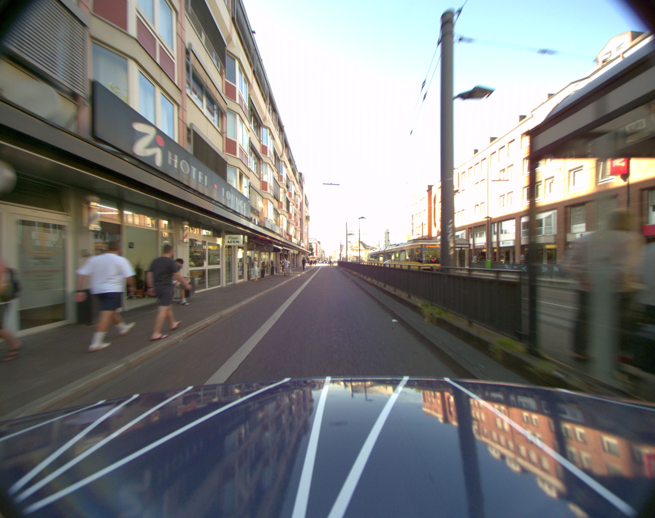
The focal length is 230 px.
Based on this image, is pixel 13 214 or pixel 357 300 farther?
pixel 357 300

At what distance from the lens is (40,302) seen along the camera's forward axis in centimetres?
447

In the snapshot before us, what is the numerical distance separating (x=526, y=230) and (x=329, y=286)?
2586cm

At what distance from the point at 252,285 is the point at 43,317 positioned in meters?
9.01

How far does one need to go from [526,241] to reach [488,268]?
11.7 m

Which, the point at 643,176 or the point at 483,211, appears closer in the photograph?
the point at 643,176

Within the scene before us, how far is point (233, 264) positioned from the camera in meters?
13.4

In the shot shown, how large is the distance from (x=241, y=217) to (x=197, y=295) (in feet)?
14.3

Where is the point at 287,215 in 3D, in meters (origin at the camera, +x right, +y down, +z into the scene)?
(-4.95, -5.45, 27.36)

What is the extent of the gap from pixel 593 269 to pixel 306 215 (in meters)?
48.0

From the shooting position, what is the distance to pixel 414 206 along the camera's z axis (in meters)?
59.1

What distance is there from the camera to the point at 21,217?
13.5 feet

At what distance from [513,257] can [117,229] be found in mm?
40008

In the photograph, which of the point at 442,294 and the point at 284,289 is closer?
the point at 442,294

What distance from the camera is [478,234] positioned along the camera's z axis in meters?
35.0

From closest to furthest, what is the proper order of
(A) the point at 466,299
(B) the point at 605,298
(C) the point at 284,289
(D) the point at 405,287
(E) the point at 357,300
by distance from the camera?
(B) the point at 605,298, (A) the point at 466,299, (D) the point at 405,287, (E) the point at 357,300, (C) the point at 284,289

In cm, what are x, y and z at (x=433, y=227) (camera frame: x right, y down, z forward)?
(2306, -747, 5080)

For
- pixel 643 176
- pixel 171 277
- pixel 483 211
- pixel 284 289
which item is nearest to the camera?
pixel 171 277

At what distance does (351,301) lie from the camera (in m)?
8.98

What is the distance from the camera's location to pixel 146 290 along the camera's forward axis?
14.1 ft

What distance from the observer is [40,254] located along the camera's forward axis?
14.6 ft

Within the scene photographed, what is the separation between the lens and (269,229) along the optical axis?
17080 mm

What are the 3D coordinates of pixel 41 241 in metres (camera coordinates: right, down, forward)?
(-5.58, -0.38, 4.46)
